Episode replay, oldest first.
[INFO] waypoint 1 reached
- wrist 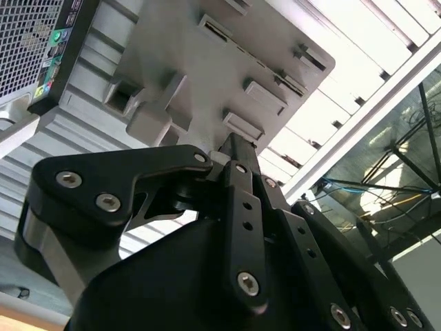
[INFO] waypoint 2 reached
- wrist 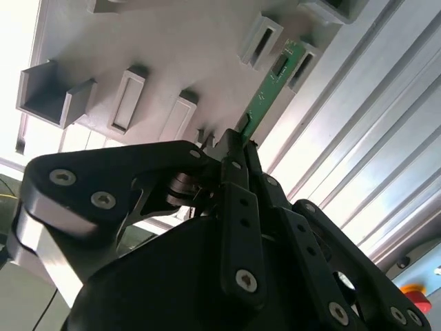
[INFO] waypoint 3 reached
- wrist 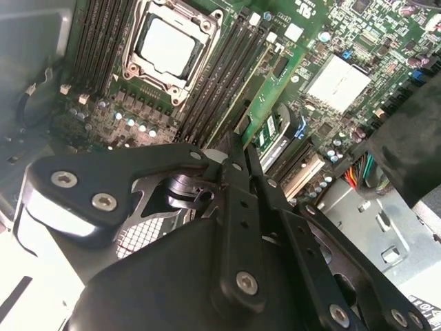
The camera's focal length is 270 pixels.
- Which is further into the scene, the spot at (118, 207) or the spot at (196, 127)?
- The spot at (196, 127)
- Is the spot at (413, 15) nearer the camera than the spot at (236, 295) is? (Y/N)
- N
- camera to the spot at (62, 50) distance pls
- About 27.1 cm
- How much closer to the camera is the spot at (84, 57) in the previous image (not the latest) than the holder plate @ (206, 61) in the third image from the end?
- 9.7 cm
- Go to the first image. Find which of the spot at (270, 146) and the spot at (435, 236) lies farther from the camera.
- The spot at (435, 236)
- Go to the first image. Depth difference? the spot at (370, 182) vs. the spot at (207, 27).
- About 110.4 cm
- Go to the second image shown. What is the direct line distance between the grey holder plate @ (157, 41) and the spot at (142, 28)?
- About 1.5 cm
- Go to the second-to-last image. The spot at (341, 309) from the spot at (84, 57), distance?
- About 24.6 cm
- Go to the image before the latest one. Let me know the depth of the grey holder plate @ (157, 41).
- About 21.7 cm
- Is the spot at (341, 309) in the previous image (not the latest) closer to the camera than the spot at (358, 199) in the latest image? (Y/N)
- Y
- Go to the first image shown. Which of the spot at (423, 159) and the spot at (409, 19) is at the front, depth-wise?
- The spot at (409, 19)
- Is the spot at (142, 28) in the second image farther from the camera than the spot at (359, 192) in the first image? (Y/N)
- N
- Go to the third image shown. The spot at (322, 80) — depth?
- About 25.6 cm
